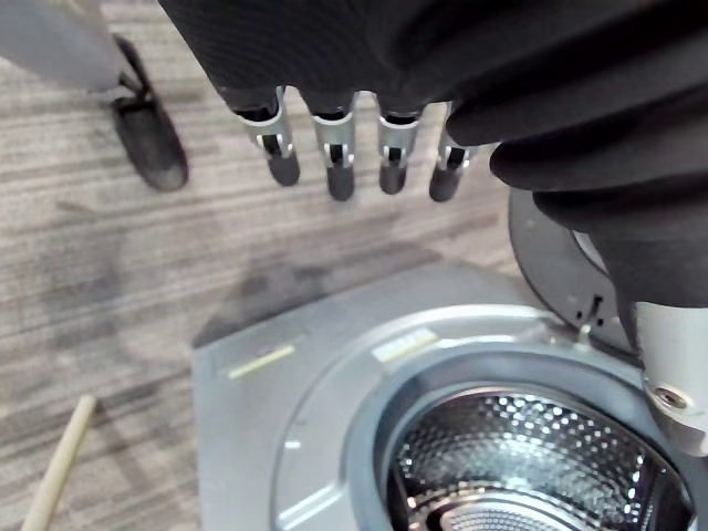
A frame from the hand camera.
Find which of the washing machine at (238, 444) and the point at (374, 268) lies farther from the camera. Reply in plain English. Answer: The point at (374, 268), by depth.
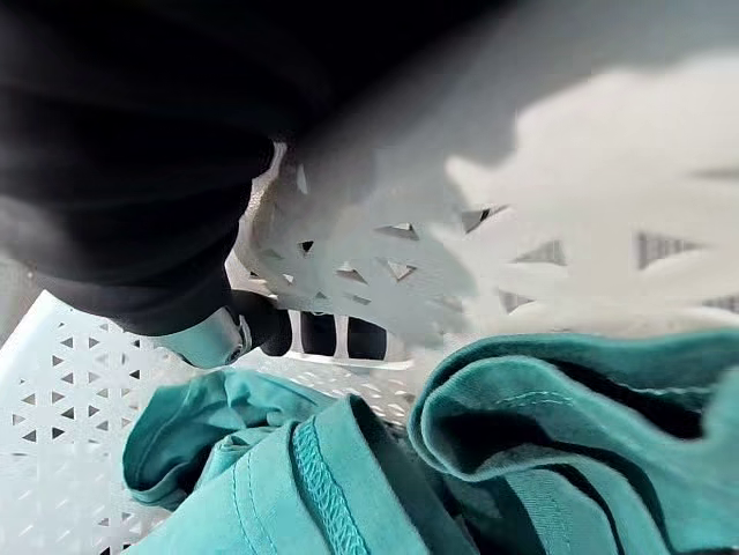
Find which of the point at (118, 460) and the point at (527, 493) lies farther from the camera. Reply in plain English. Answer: The point at (118, 460), by depth.
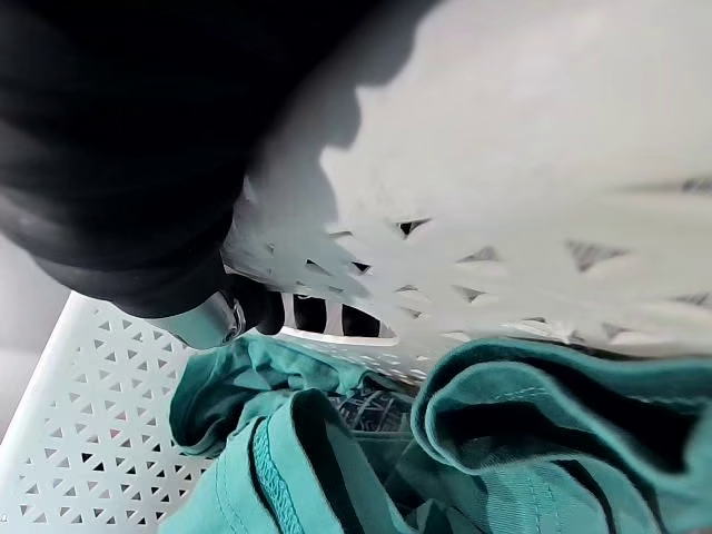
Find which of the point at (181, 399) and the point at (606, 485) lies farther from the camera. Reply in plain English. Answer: The point at (181, 399), by depth.
